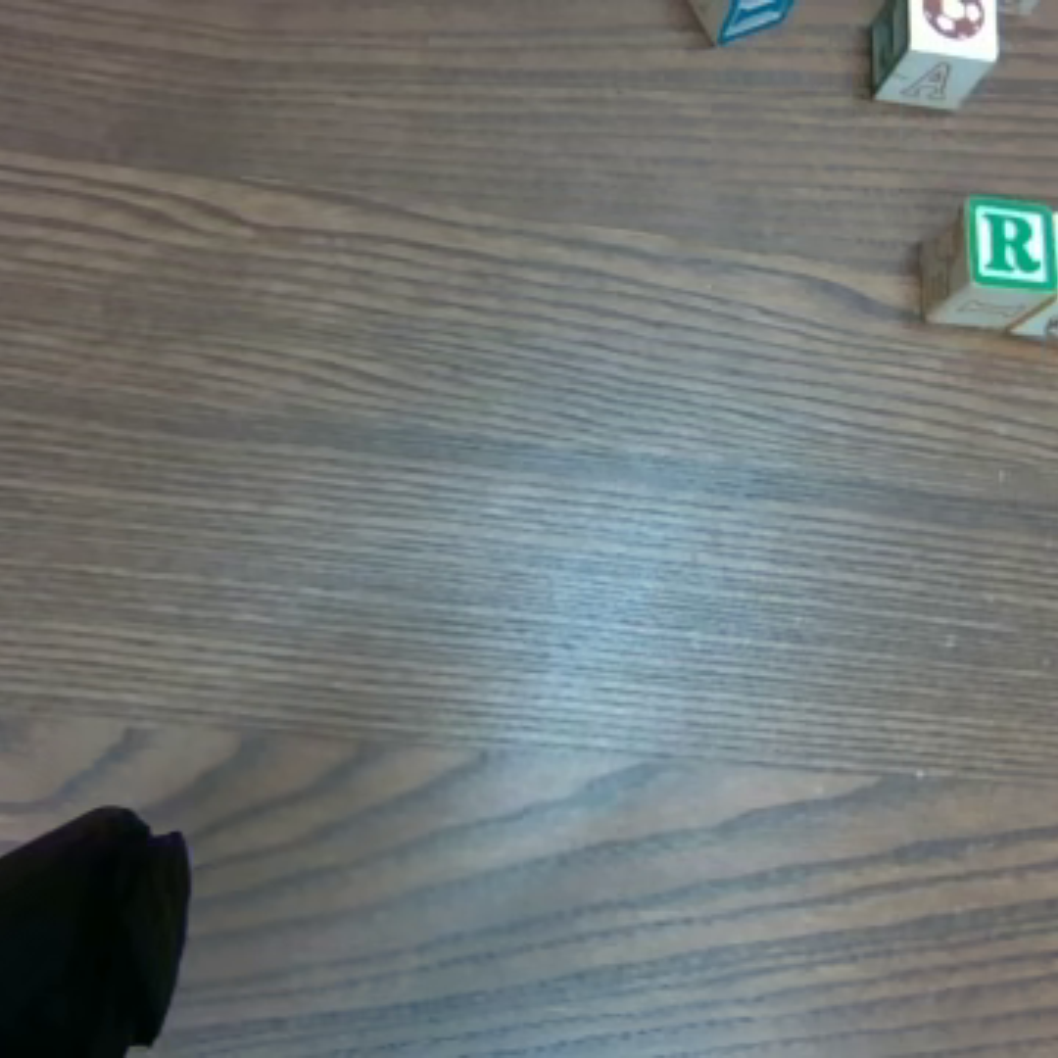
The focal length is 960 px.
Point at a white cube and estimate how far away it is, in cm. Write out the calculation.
Location: (947, 54)
Edge pixels: (874, 54), (997, 54)
Apparent span = 997 - 874 = 123 px
Physical span ≈ 3.9 cm
Distance = focal length * physical span / apparent span = 960 * 3.9 / 123 = 30.4 cm
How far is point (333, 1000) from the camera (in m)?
0.253
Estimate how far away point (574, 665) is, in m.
0.279
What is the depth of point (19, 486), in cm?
26.0
